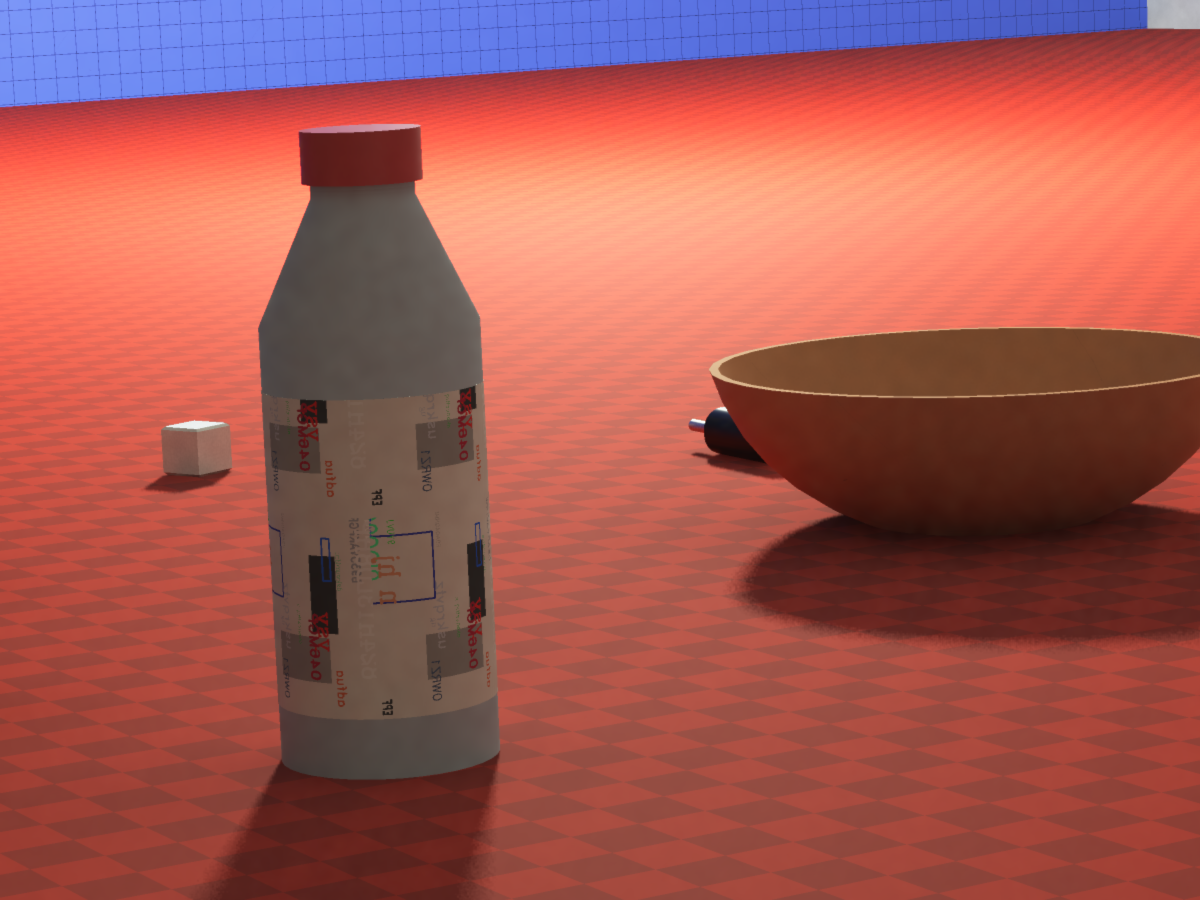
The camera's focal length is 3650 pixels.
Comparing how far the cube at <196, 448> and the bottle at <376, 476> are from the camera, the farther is the cube.
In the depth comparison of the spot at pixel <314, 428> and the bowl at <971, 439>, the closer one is the spot at pixel <314, 428>.
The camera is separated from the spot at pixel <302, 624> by 89 cm.
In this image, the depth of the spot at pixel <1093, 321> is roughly 175 cm.
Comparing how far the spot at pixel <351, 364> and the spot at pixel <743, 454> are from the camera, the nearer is the spot at pixel <351, 364>.
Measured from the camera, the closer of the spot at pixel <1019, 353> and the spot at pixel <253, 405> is the spot at pixel <1019, 353>.
